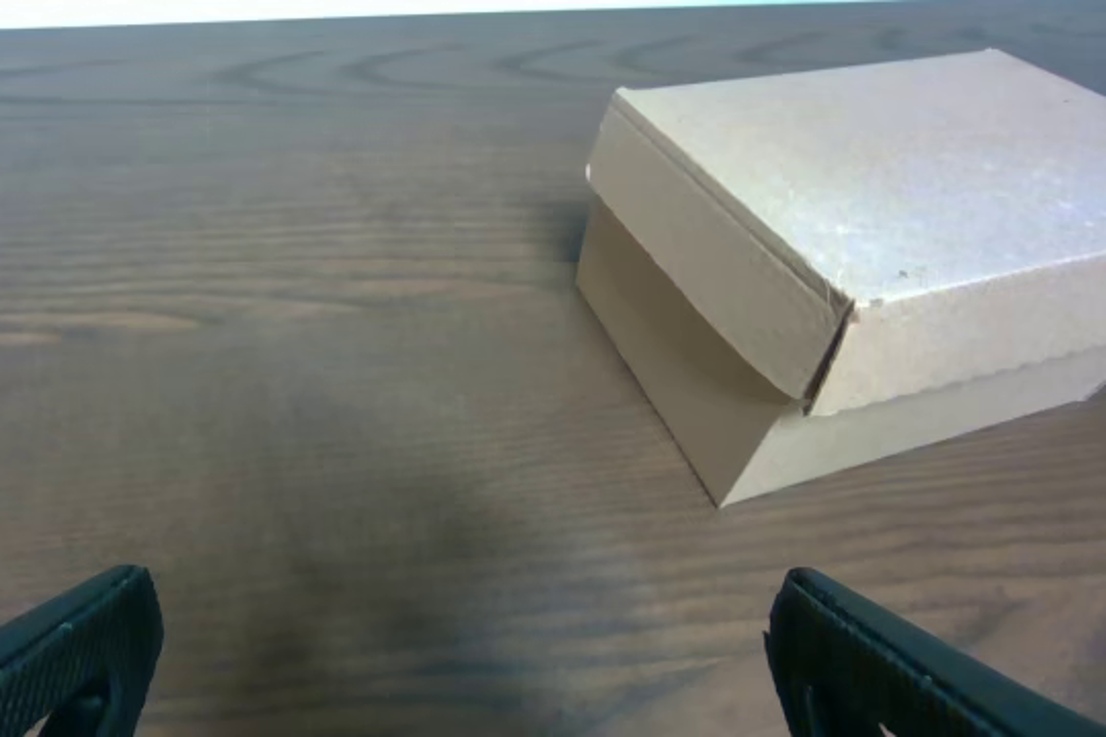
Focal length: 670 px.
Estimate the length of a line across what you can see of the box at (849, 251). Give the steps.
Real size ≈ 15.8 cm
Edges: (830, 70), (872, 459)
Size in the image = √((872 − 830)² + (459 − 70)²) = 391 px
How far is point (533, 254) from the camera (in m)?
0.346
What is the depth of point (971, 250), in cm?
18.5
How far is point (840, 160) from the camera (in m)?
0.220
